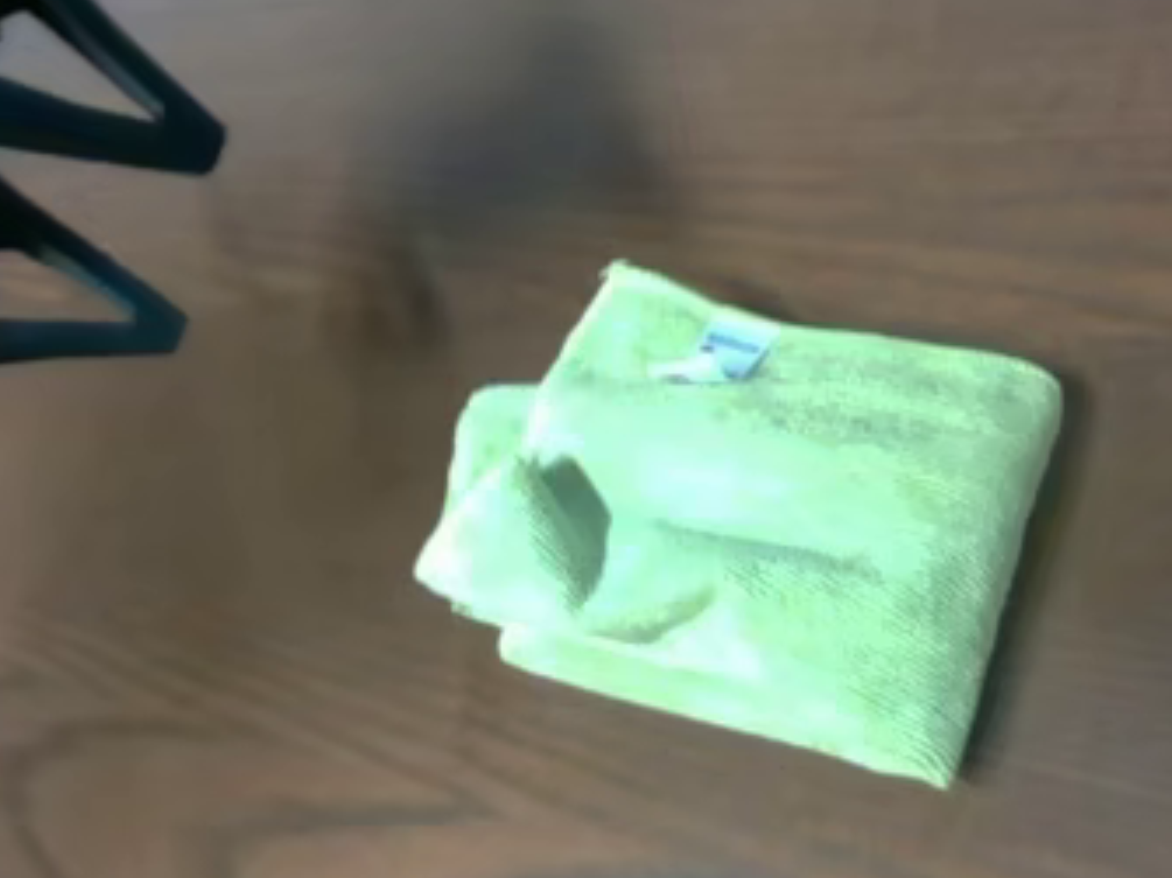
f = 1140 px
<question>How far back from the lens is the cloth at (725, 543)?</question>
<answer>29.0 centimeters.</answer>
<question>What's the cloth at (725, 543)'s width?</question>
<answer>11.6 centimeters.</answer>
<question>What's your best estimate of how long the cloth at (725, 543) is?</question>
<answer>16.3 centimeters.</answer>
